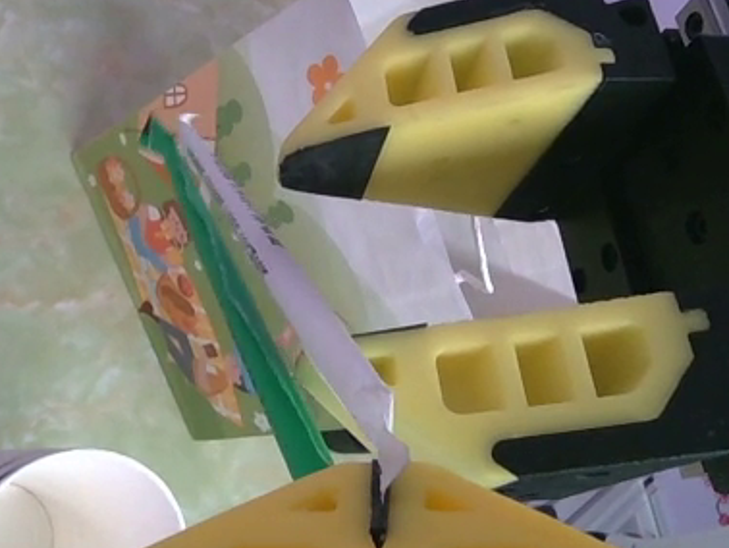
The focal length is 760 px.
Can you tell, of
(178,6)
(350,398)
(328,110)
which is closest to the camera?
(350,398)

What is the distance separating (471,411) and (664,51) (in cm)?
8.0

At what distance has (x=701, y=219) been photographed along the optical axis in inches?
5.73

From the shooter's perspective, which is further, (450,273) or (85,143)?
(85,143)

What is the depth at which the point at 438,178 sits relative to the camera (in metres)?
0.161

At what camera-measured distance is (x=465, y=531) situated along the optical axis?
74 mm

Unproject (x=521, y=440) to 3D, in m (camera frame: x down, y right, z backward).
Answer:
(0.025, 0.024, -0.118)

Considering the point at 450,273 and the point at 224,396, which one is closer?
the point at 450,273

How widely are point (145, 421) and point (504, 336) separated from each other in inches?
16.75

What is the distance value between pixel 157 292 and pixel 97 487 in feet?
0.646

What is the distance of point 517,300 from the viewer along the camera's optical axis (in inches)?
17.08

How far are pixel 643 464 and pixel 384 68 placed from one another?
8.4cm

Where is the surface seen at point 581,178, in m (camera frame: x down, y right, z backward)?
(-0.022, 0.050, -0.174)

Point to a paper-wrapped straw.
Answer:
(267, 247)

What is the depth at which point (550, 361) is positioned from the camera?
0.123 metres

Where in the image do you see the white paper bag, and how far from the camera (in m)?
[334, 26], 0.324 m

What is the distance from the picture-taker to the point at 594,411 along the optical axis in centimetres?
11.8

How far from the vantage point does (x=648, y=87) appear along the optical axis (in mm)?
144

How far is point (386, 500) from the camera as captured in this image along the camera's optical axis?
84mm
